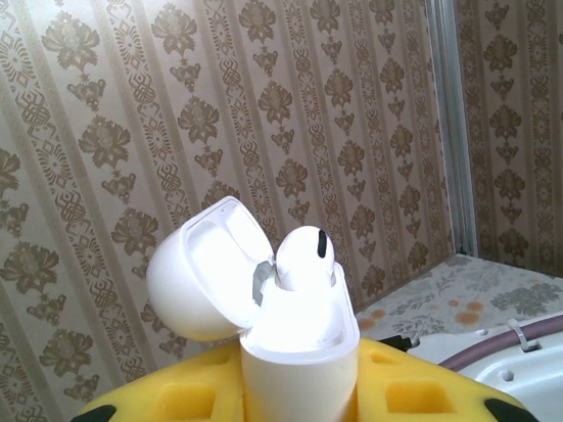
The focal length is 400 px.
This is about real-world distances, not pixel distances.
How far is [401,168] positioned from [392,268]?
0.222 metres

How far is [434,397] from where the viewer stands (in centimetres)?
7.0

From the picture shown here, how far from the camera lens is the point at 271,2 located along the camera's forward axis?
0.664 metres

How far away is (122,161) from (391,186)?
0.541 m

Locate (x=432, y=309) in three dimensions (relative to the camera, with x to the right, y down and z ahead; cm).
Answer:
(28.7, 18.6, 74.3)

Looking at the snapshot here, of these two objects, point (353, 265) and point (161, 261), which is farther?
point (353, 265)

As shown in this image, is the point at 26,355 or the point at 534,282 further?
the point at 534,282

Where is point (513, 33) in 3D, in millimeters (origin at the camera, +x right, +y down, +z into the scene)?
(436, -334, 732)

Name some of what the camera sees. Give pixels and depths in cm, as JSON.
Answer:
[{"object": "white glossy charging case", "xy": [298, 360], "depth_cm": 6.2}]

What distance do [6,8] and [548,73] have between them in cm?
84.8

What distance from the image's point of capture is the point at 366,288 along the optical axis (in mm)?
849

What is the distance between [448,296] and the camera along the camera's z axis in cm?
76.9

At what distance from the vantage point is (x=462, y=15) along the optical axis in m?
0.806

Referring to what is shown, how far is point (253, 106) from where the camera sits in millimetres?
673

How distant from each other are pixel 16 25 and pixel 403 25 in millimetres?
677

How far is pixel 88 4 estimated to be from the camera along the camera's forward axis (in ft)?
1.758

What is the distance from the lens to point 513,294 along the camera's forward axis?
0.725 meters

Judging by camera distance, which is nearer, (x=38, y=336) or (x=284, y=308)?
(x=284, y=308)
